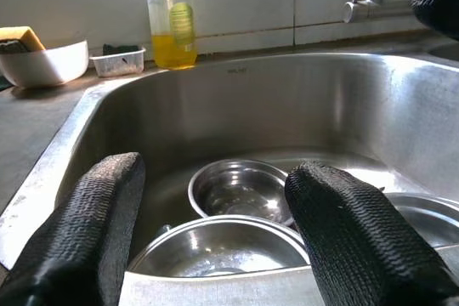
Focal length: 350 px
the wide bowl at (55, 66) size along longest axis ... 12 cm.
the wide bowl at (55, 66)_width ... 5 cm.
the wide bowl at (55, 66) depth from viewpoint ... 49 cm.
